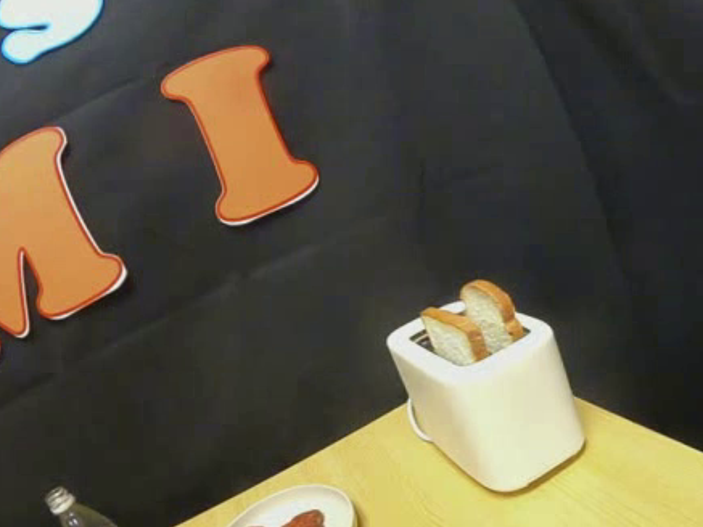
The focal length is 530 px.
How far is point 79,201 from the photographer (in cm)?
69.0

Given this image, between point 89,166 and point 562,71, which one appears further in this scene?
point 562,71

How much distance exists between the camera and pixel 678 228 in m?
0.711

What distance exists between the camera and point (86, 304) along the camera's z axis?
0.700m

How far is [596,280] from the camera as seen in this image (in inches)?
35.21

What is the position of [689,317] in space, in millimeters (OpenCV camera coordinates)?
(570, 85, 740)

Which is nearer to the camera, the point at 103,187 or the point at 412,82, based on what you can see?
the point at 103,187

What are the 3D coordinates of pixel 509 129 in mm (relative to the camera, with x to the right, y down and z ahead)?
(260, -271, 838)

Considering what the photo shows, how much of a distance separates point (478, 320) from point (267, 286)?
0.387 m

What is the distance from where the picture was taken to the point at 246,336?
2.536 feet

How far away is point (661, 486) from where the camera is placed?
35.0 centimetres

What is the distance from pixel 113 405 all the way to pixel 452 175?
676 mm

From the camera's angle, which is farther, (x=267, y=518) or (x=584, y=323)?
(x=584, y=323)

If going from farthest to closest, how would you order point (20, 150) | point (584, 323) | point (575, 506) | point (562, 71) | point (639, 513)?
point (584, 323)
point (562, 71)
point (20, 150)
point (575, 506)
point (639, 513)

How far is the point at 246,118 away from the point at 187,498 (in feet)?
2.278

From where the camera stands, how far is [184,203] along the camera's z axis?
0.738m

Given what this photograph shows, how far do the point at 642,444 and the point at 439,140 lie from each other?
0.600 m

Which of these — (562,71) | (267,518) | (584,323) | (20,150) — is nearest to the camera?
(267,518)

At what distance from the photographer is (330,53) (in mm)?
781

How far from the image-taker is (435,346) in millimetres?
526

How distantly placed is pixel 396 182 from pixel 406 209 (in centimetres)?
5.3

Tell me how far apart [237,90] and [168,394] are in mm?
533

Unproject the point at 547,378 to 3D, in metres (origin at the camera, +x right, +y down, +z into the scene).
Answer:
(0.177, 0.116, 0.433)
